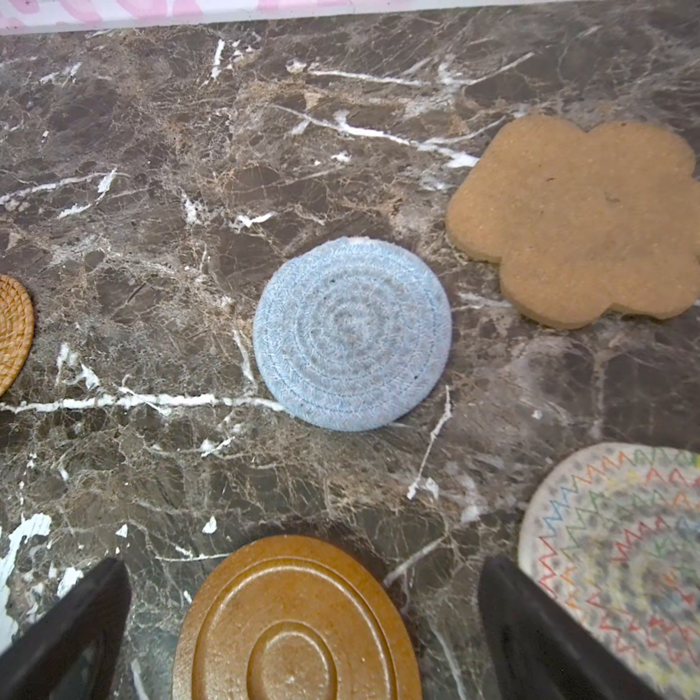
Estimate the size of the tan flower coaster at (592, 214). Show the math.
Physical size ≈ 12.1 cm
Edges: (526, 315), (659, 128)
Size in the image = √((659 - 526)² + (315 - 128)²) = 229 px
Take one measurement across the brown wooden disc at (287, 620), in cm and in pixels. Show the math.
Physical size ≈ 9.9 cm
Edges: (184, 620), (401, 620)
Size in the image = 401 - 184 = 217 px
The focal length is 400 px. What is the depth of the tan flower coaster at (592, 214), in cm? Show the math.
Distance = focal length × physical size / size in the image = 400 × 12.1 / 229 = 21.1 cm
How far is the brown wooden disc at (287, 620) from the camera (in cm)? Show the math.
Distance = focal length × physical size / size in the image = 400 × 9.9 / 217 = 18.2 cm
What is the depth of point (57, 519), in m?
0.230
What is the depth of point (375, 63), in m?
0.278
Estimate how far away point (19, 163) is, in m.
0.341
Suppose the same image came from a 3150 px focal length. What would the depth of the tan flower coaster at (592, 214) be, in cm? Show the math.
Distance = focal length × physical size / size in the image = 3150 × 12.1 / 229 = 166.4 cm
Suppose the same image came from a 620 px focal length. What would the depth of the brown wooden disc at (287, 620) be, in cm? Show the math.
Distance = focal length × physical size / size in the image = 620 × 9.9 / 217 = 28.3 cm
